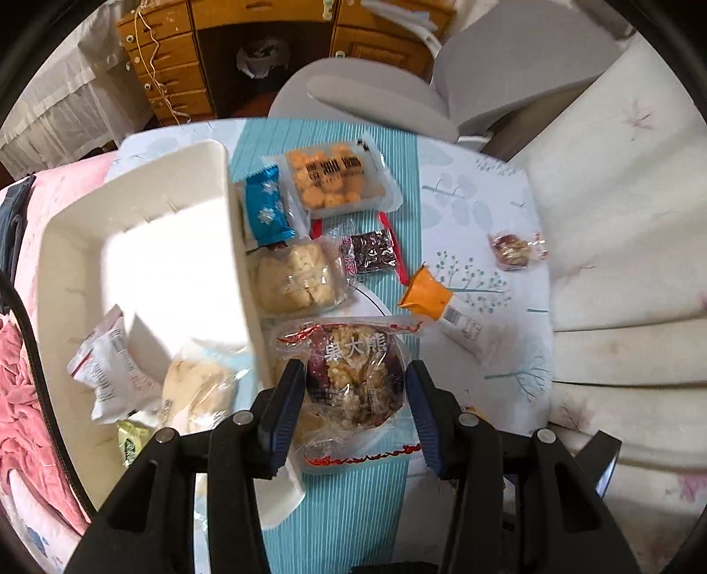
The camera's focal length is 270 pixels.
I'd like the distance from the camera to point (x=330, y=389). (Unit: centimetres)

10.7

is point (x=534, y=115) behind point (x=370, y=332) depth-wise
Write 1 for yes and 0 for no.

1

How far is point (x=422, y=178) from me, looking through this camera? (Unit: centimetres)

30.5

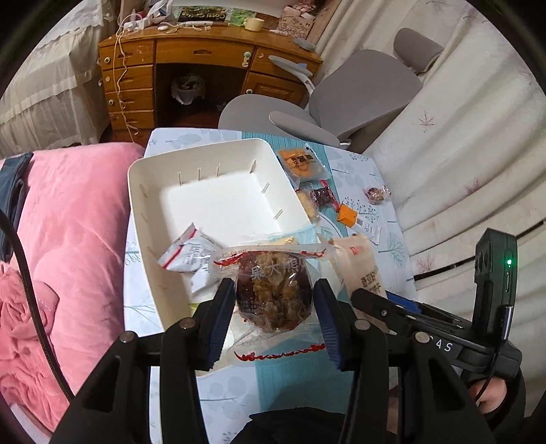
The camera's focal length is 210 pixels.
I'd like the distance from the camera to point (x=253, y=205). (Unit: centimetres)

39.2

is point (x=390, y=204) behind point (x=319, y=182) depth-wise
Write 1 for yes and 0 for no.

1

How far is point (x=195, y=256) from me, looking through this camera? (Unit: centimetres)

25.7

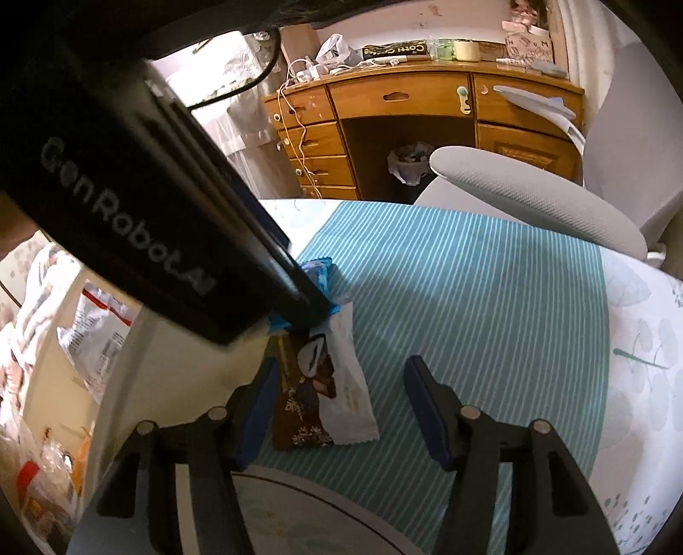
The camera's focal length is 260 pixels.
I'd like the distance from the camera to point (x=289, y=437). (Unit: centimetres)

11.6

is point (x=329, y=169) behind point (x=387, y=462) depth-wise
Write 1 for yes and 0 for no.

1

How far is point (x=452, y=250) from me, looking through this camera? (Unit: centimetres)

16.2

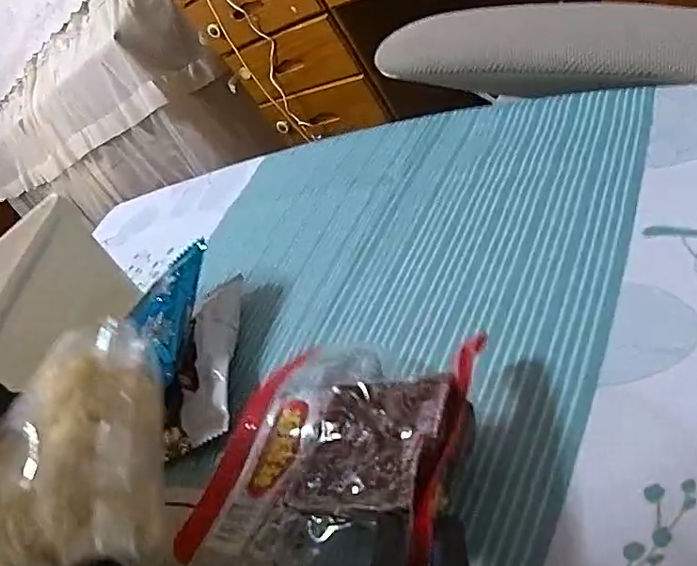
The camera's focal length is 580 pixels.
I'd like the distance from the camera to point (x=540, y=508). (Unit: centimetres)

12.6

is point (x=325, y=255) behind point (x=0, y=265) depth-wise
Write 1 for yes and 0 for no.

0

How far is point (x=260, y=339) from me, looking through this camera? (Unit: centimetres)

23.0

